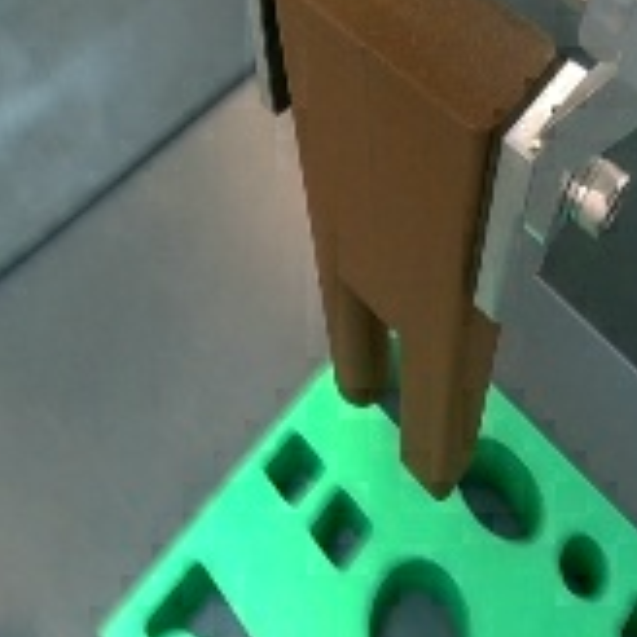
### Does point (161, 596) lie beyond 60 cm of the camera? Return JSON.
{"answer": false}

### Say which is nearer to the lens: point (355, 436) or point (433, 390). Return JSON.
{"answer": "point (433, 390)"}

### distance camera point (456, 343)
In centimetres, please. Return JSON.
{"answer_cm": 15.5}

